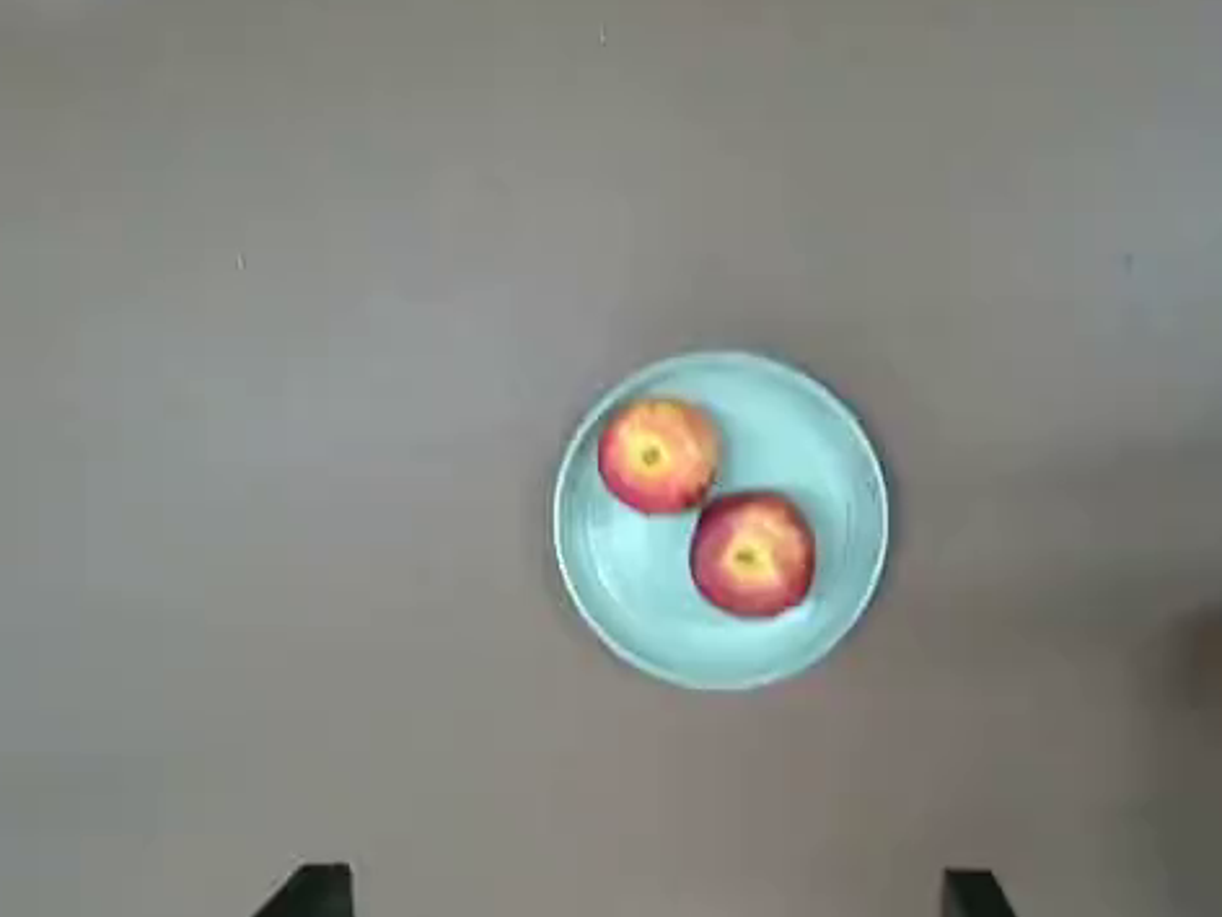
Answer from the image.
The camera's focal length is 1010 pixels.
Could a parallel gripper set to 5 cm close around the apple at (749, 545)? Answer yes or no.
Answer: No.
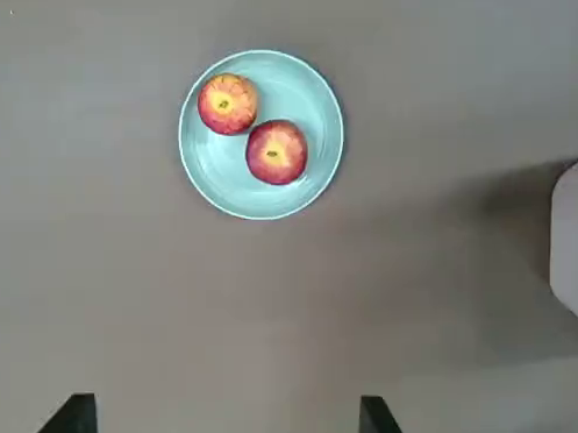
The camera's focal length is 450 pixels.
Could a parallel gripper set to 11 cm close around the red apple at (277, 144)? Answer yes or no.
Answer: Yes.
